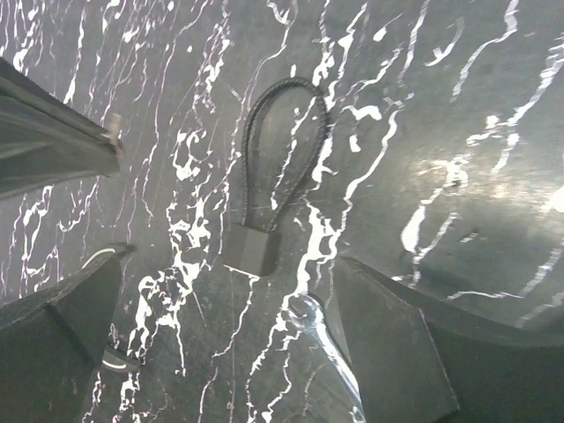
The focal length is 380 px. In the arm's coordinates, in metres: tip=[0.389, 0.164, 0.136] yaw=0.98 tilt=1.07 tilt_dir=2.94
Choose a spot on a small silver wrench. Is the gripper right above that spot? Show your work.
Small silver wrench: pixel (323, 330)
Going straight down, the gripper lands at: (333, 254)
Offset right in the picture ~ -0.008 m
Offset up in the picture ~ -0.050 m
Picture right, in the arm's axes = (cos(yaw), sin(yaw)) = (cos(0.98), sin(0.98)) = (0.557, 0.830)
Picture up, in the arm's axes = (-sin(yaw), cos(yaw)) = (-0.830, 0.557)
Move = offset right * picture right + offset up * picture up = -0.008 * (0.557, 0.830) + (-0.050) * (-0.830, 0.557) = (0.037, -0.034) m
Goal = tip + move = (0.389, 0.164) + (0.037, -0.034) = (0.426, 0.130) m
Length of the move = sqrt(0.037**2 + (-0.034)**2) = 0.050 m
Lined up (within 0.02 m)? 0.050 >= 0.02, so no
